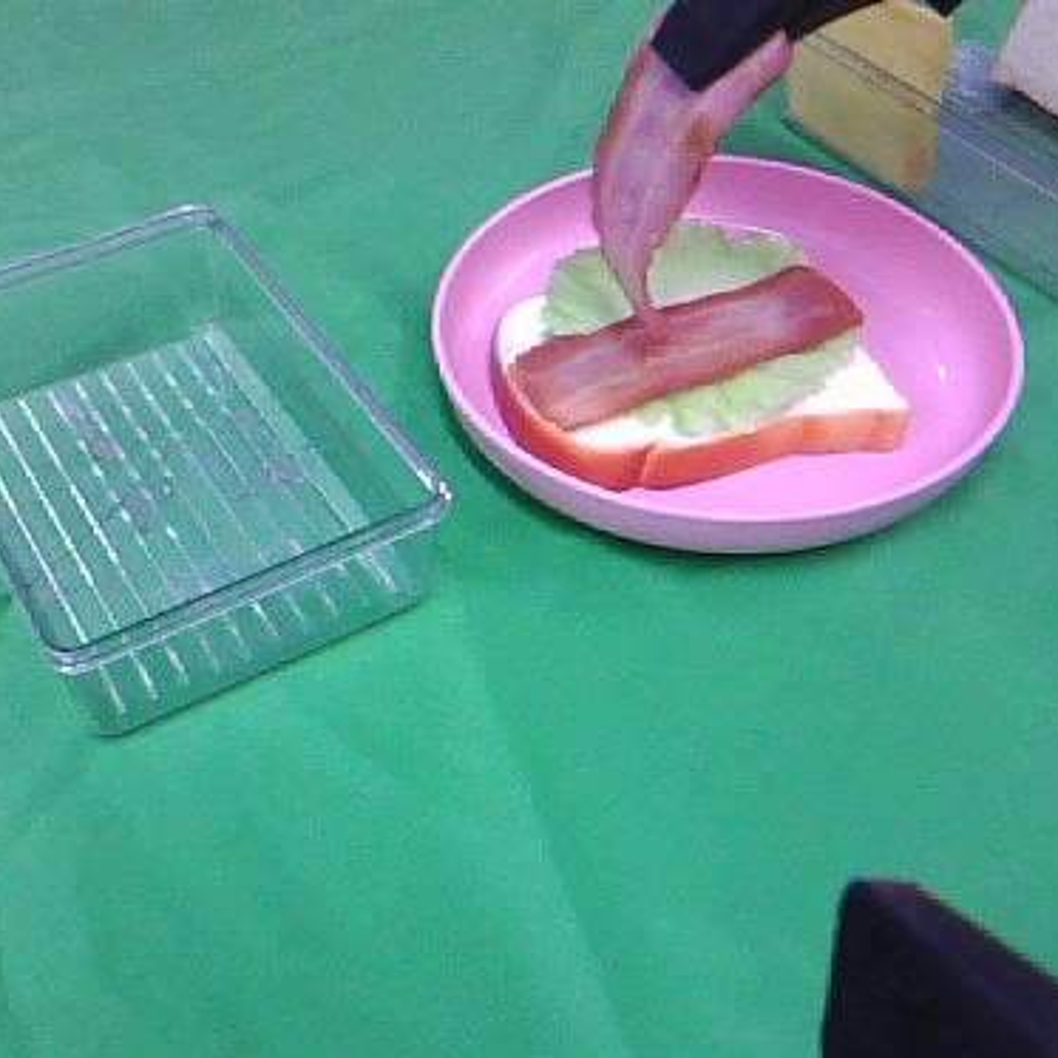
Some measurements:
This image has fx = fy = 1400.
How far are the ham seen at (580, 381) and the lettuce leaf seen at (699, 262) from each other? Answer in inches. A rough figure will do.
approximately 3 in

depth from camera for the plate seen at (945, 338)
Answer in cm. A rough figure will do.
approximately 53 cm

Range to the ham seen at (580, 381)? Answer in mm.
approximately 496 mm

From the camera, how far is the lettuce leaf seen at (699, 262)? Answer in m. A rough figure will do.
approximately 0.54 m

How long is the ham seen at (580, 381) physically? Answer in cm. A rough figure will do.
approximately 13 cm

